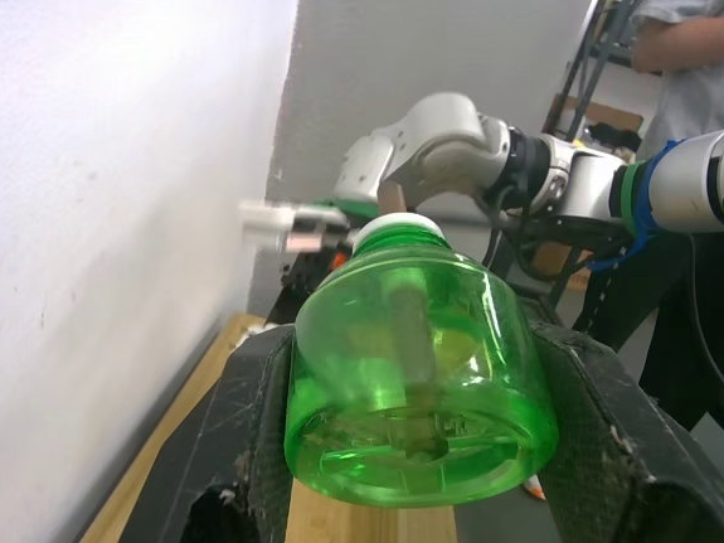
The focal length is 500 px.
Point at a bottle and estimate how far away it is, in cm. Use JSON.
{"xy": [421, 405], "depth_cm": 6.8}
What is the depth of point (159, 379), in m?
0.453
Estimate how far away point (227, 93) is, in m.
0.459
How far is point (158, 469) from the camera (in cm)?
6.3
